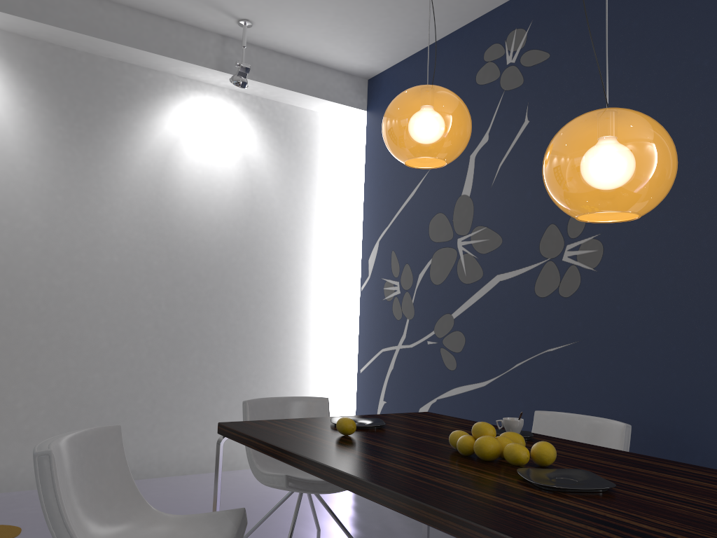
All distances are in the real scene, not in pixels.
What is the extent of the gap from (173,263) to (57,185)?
1.00m

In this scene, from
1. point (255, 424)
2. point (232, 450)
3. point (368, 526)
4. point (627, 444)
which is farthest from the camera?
point (232, 450)

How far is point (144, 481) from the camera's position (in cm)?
466

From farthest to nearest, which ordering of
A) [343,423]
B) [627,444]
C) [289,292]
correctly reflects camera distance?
[289,292] → [627,444] → [343,423]

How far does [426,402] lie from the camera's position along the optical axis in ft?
15.3

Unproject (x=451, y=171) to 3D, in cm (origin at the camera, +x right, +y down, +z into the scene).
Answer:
(70, -73, 466)

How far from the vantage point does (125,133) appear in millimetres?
4813

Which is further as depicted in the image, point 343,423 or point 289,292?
point 289,292

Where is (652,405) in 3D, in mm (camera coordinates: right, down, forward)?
(1510, 704, 3192)

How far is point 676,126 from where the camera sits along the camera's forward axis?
3214 mm

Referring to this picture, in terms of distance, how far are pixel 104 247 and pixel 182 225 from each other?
0.62m

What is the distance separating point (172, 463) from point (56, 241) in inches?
74.9

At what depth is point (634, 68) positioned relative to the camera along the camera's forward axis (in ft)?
11.3

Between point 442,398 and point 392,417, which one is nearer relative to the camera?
point 392,417

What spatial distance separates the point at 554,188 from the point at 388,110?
0.89 meters

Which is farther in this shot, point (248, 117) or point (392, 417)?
point (248, 117)

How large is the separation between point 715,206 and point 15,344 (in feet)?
14.4

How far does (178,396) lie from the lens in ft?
16.1

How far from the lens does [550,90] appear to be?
3.93m

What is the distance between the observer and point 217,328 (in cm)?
512

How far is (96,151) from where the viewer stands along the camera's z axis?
4689 millimetres

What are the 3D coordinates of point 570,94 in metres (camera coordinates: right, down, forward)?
(1.30, -1.07, 3.80)

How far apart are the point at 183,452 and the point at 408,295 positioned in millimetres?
2175
